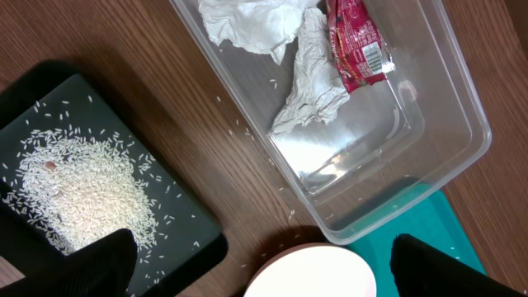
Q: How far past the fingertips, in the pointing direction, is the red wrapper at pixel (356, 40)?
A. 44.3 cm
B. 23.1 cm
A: B
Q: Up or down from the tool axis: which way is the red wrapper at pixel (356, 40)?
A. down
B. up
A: B
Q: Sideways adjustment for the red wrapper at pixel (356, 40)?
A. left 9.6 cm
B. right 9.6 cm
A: B
